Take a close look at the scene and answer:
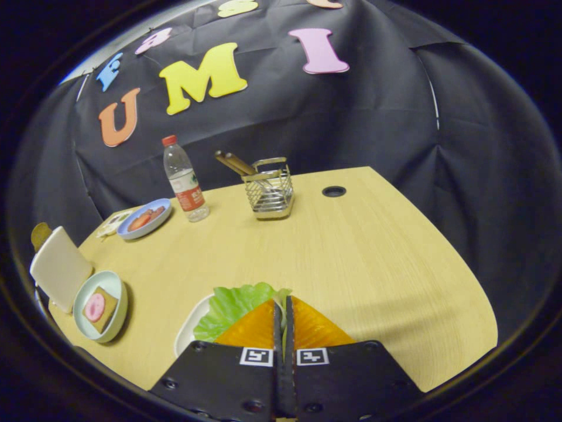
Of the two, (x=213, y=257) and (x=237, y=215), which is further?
(x=237, y=215)

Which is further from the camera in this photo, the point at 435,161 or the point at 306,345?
the point at 435,161

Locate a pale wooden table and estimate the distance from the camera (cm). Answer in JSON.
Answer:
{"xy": [376, 264], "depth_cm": 21.2}

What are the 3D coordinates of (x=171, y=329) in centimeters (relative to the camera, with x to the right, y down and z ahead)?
(-14.6, 17.6, 16.4)

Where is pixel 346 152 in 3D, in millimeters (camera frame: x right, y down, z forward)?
(249, -259, 657)

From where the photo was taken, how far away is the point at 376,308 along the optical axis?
154 mm

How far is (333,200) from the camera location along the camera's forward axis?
388 millimetres

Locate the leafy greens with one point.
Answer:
(232, 308)

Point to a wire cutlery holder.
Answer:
[269,190]

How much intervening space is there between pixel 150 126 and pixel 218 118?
1.145ft

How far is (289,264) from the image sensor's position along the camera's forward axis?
9.87 inches

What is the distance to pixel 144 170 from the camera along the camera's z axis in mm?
696

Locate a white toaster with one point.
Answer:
(61, 268)

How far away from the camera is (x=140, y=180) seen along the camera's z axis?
71.6cm

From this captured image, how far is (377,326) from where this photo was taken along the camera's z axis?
133 mm

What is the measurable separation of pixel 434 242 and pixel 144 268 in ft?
1.709

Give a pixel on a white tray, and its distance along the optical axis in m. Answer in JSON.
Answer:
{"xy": [188, 334], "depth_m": 0.152}

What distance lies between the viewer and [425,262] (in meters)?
0.184

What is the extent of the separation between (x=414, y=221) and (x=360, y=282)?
171 mm

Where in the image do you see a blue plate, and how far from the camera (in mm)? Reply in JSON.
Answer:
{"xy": [144, 218], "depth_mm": 454}

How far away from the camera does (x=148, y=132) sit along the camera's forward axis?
2.023 feet

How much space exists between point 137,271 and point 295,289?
32.5cm

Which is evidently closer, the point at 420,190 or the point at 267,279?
the point at 267,279
